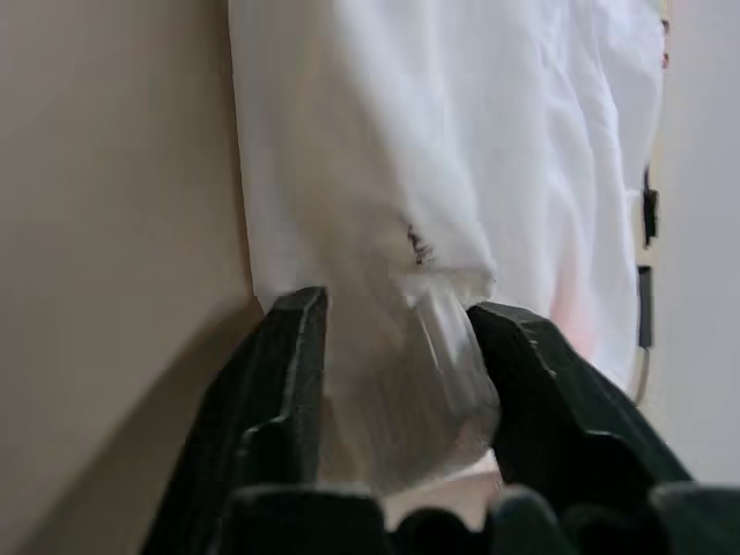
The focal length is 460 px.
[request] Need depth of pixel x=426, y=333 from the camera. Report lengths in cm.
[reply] 8.2cm.
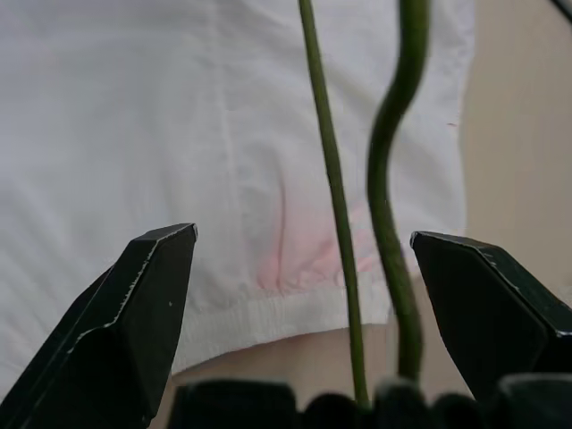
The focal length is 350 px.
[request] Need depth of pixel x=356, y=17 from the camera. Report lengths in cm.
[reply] 28.9cm.
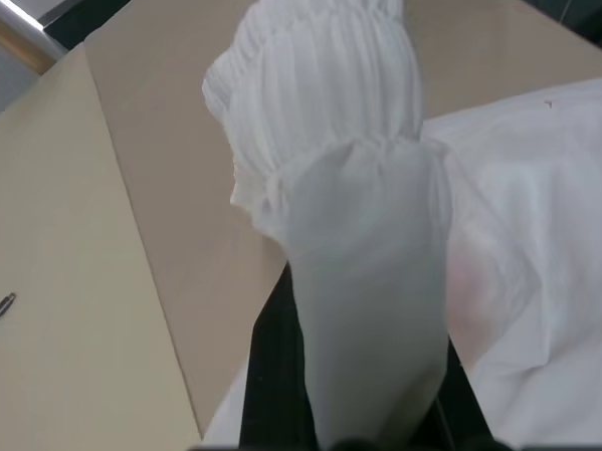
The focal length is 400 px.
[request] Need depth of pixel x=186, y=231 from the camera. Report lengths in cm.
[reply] 33.1cm.
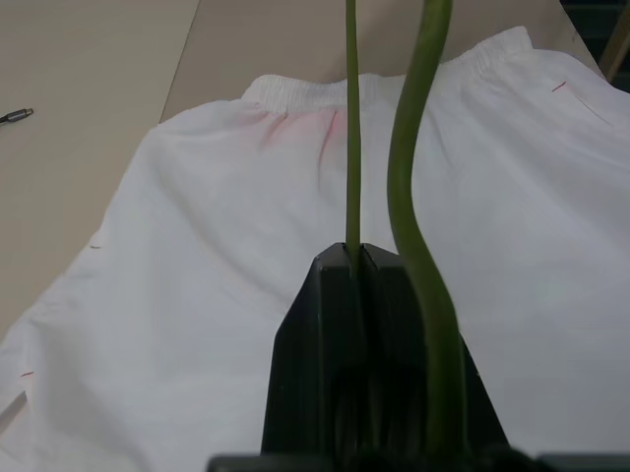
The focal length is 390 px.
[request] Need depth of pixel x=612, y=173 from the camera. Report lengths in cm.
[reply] 23.0cm.
